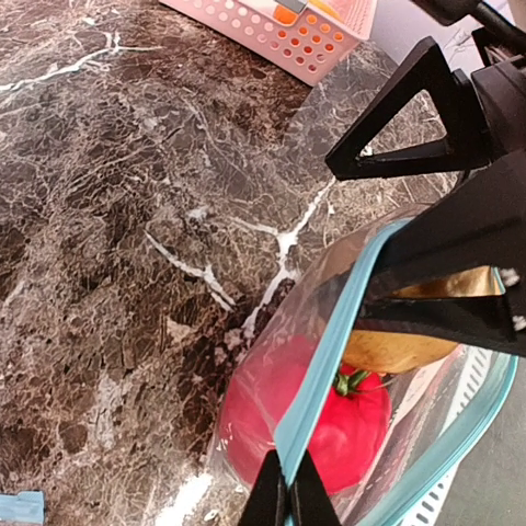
Q: How far does the arm still need to advance before the fingertips are even with the pink basket at column 307, row 46? Answer in inches. Roughly is fine. Say it as you would aloud.
A: twelve inches
Q: In the wrist camera's image, what's the vertical gap between the pink basket at column 307, row 46 and the gripper's pointing direction? Answer in inches. Roughly is fine. Say it as you would aloud.
A: six inches up
Q: For alignment with the pink basket at column 307, row 46, would you move the gripper left or right?
A: right
